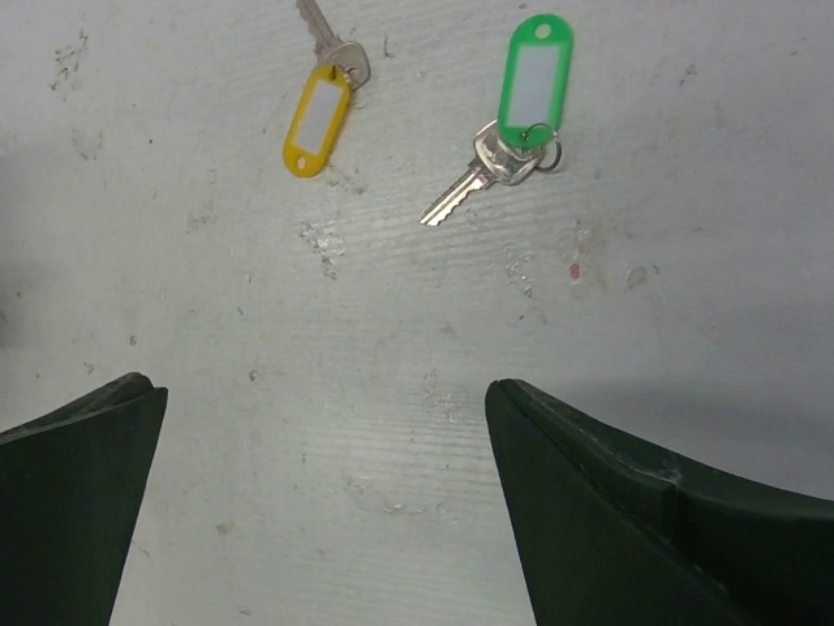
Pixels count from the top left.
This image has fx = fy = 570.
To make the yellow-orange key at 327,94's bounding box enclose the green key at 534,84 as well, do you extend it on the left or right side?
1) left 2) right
2
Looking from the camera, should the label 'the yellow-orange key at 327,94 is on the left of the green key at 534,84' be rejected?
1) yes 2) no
2
